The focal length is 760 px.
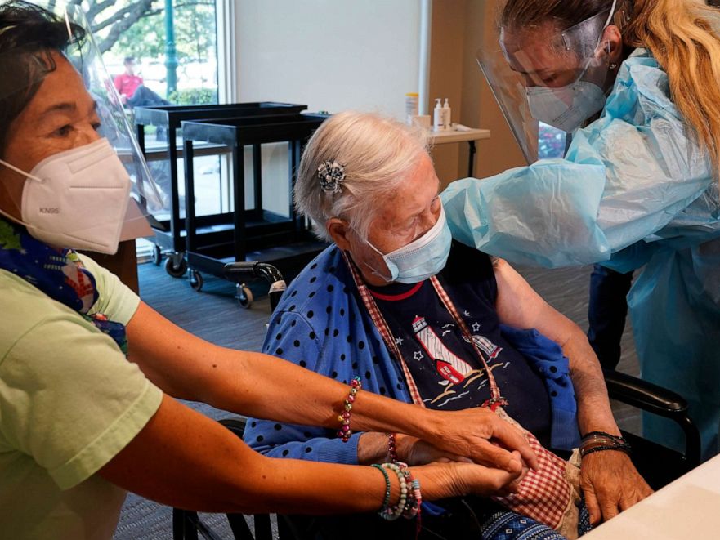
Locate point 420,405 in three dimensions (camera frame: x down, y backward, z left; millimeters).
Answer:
(267, -1486, -119)

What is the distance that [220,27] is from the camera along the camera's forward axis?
5232 mm

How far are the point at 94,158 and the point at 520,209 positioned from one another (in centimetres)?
85

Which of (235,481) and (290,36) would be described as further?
(290,36)

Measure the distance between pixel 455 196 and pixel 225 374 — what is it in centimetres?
64

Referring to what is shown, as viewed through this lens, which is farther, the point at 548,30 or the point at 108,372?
the point at 548,30

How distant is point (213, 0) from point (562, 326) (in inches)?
168

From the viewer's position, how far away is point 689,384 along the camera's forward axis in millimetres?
1782

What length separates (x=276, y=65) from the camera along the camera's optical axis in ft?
17.6

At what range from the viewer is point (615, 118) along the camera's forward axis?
1.49 metres

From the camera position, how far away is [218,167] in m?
5.38

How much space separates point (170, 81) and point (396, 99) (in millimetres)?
1561

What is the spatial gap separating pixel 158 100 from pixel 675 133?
4.25 meters

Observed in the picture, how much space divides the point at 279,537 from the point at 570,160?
0.91 metres

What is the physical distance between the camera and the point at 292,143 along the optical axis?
14.4ft

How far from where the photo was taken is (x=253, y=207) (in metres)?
5.21

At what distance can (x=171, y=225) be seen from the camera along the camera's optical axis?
4.53 metres

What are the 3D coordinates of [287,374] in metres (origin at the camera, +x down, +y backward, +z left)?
(0.18, -1.30, 0.13)

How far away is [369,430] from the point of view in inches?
52.6

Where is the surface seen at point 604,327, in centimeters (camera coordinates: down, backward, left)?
(22, -293, -94)

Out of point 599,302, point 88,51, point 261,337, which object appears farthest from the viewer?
point 261,337

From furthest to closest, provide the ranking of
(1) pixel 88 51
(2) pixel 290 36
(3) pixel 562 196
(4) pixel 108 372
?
(2) pixel 290 36, (3) pixel 562 196, (1) pixel 88 51, (4) pixel 108 372

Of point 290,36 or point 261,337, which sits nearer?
point 261,337
